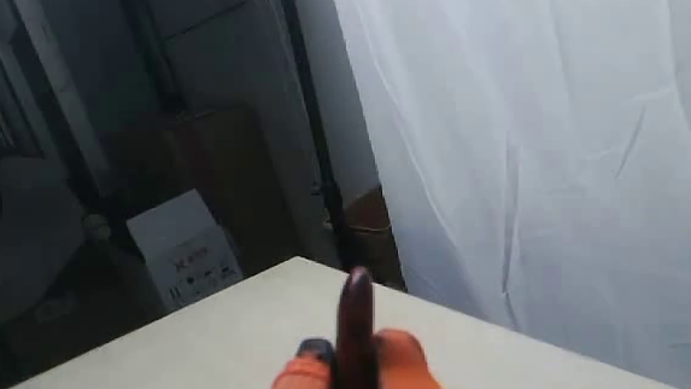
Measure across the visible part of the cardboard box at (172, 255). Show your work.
Real size ≈ 29.2 cm
Opposite edges: (126, 277), (223, 232)
Apparent size = √((223 - 126)² + (277 - 232)²) = 107 px
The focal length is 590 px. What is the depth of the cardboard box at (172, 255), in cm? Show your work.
Depth = focal length · real size / apparent size = 590 · 29.2 / 107 = 161.0 cm
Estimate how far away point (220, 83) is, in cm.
184.9
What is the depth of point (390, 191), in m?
0.789
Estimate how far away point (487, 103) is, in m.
0.614
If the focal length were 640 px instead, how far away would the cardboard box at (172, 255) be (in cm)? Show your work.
Depth = focal length · real size / apparent size = 640 · 29.2 / 107 = 174.7 cm
